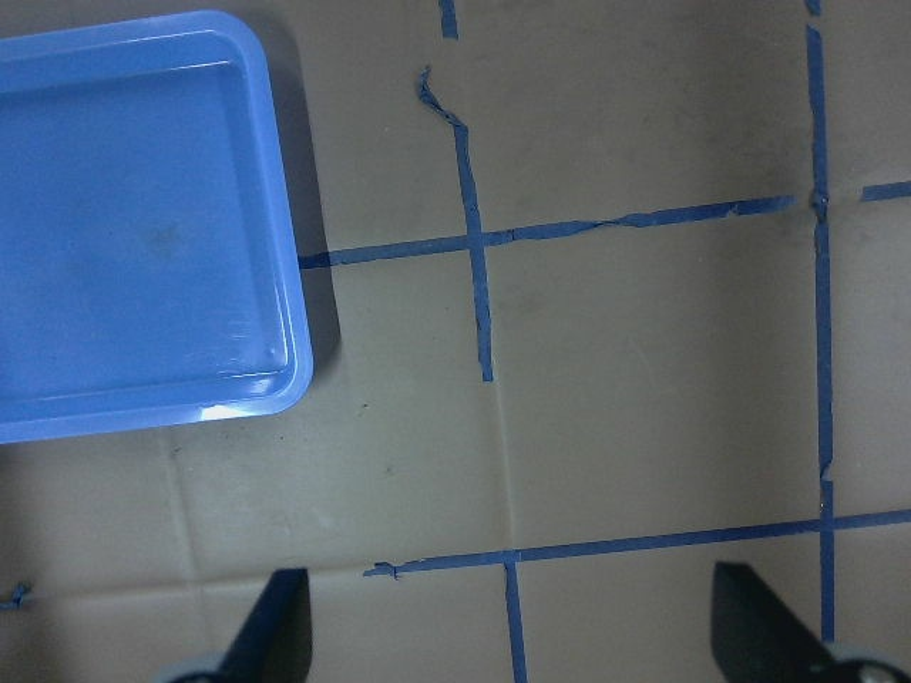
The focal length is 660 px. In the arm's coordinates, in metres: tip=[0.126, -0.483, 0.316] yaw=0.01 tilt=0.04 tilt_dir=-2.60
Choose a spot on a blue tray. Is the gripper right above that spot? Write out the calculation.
Blue tray: at (153, 299)
Going straight down, the gripper lands at: (493, 371)
Error right in the image: about -0.243 m
Error up in the image: about 0.055 m
Image right, in the arm's axes = (cos(yaw), sin(yaw)) = (cos(0.01), sin(0.01)) = (1.000, 0.010)
Image up, in the arm's axes = (-sin(yaw), cos(yaw)) = (-0.010, 1.000)
Move = error right * image right + error up * image up = -0.243 * (1.000, 0.010) + 0.055 * (-0.010, 1.000) = (-0.244, 0.053) m
Goal = tip + move = (0.126, -0.483) + (-0.244, 0.053) = (-0.118, -0.430) m
Length of the move = sqrt((-0.244)^2 + 0.053^2) = 0.250 m
Lined up (within 0.02 m)? 0.250 >= 0.02, so no
